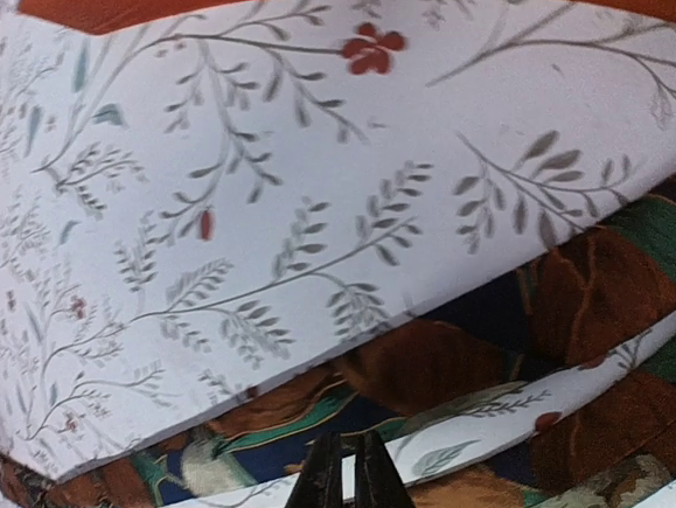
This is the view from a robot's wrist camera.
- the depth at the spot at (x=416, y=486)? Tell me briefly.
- The spot at (x=416, y=486) appears at a camera distance of 112 millimetres.
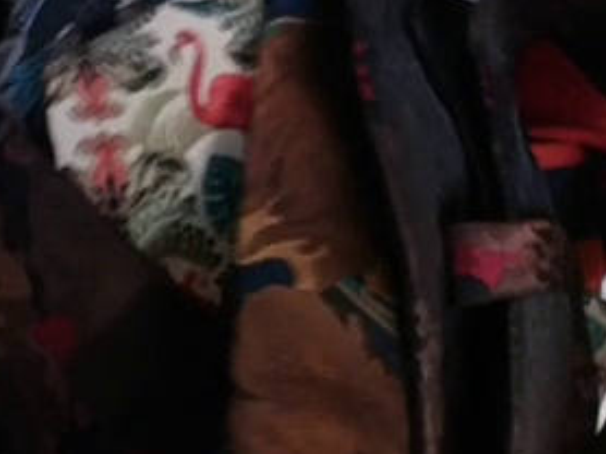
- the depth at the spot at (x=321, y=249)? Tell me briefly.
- The spot at (x=321, y=249) appears at a camera distance of 118 millimetres.
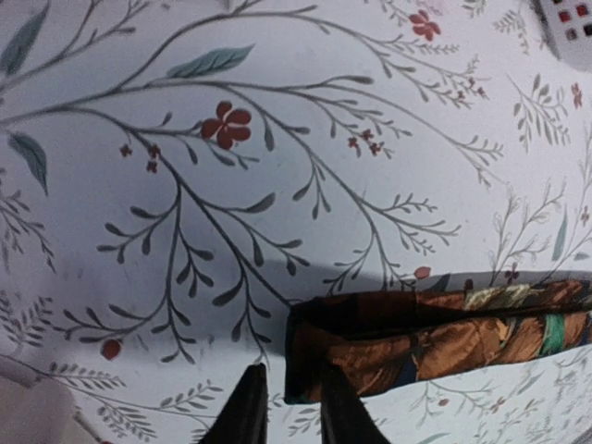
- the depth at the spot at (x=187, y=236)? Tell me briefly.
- The spot at (x=187, y=236) appears at a camera distance of 100 millimetres.
